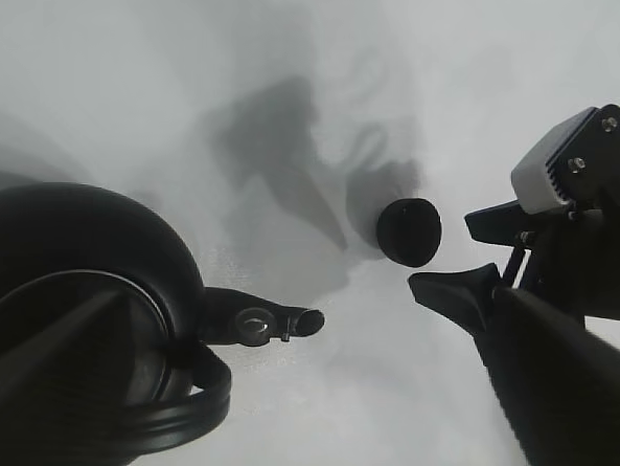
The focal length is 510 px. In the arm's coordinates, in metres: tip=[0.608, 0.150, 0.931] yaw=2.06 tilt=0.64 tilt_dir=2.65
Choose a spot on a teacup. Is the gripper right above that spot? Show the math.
Teacup: pixel (409, 231)
Going straight down, the gripper lands at: (146, 252)
Error right in the picture ≈ 0.202 m
Error up in the picture ≈ -0.002 m
Picture right, in the arm's axes = (cos(yaw), sin(yaw)) = (cos(2.06), sin(2.06)) = (-0.470, 0.883)
Picture up, in the arm's axes = (-sin(yaw), cos(yaw)) = (-0.883, -0.470)
Move = error right × picture right + error up × picture up = 0.202 × (-0.470, 0.883) + (-0.002) × (-0.883, -0.470) = (-0.093, 0.179) m
Goal = tip + move = (0.608, 0.150) + (-0.093, 0.179) = (0.515, 0.329) m
Length of the move = √((-0.093)² + 0.179²) = 0.202 m
Lined up (within 0.02 m)? 0.202 ≥ 0.02, so no
